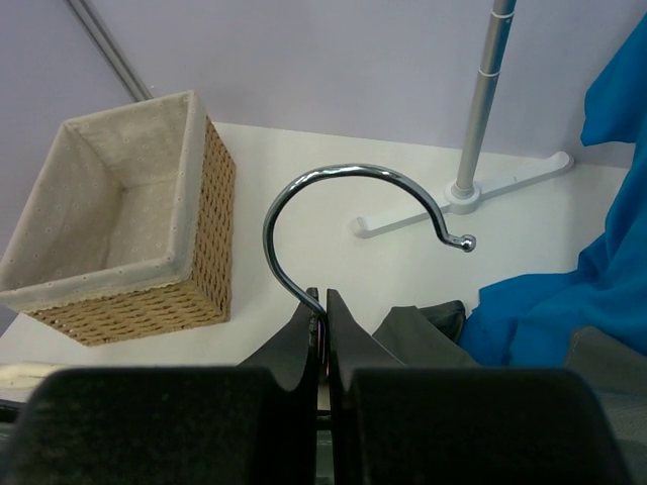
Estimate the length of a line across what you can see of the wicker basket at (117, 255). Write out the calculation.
Physical span ≈ 38.9 cm
Opposite edges: (117, 108), (117, 340)
Apparent span = 340 - 108 = 232 px
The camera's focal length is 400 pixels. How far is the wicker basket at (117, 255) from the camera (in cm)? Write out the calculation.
Distance from the camera = focal length × physical span / apparent span = 400 × 38.9 / 232 = 67.1 cm
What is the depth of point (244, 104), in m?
0.82
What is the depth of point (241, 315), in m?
0.62
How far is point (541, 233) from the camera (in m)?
0.60
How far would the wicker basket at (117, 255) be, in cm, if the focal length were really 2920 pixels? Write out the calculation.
Distance from the camera = focal length × physical span / apparent span = 2920 × 38.9 / 232 = 489.6 cm
